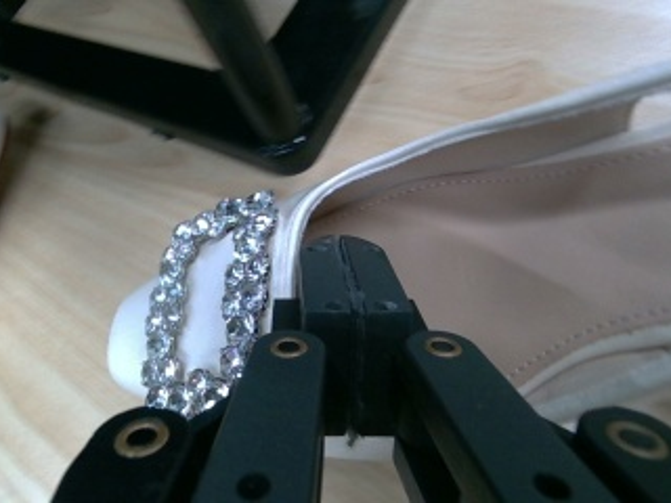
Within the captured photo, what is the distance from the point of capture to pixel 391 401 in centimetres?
8.0

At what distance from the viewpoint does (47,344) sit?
0.542 ft

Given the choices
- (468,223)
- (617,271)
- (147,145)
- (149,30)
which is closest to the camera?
(617,271)

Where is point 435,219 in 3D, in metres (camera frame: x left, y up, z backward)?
(-0.029, 0.010, -0.137)

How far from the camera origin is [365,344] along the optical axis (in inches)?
3.07

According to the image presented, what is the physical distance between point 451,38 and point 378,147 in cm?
5.1

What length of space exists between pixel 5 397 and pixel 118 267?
2.51 inches

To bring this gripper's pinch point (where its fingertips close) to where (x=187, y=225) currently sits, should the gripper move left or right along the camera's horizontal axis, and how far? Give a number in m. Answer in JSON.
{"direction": "left", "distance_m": 0.054}

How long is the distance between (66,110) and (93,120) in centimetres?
2.1

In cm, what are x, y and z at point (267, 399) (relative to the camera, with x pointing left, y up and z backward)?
(0.9, -2.0, -6.0)

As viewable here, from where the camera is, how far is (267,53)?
0.127m

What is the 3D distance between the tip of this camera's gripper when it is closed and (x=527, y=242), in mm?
50

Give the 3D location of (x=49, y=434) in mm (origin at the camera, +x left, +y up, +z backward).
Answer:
(100, -64, -151)

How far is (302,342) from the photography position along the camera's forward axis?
7.3 cm

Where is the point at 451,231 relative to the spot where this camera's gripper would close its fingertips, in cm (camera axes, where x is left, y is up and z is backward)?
(-3.3, 1.2, -2.0)

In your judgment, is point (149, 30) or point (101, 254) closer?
point (101, 254)

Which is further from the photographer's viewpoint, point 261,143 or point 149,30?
point 149,30

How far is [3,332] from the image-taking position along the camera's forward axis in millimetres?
173

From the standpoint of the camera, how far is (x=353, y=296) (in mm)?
83

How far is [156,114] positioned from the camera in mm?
180

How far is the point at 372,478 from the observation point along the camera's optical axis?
10.8 cm

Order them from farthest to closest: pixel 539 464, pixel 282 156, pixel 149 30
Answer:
pixel 149 30 > pixel 282 156 > pixel 539 464

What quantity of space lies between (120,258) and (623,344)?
16.2 cm

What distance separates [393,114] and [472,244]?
0.206ft

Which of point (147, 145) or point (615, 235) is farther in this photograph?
point (147, 145)

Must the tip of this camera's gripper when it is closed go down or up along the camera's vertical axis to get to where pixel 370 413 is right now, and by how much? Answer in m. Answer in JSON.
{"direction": "down", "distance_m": 0.022}

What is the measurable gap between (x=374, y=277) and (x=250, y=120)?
86mm
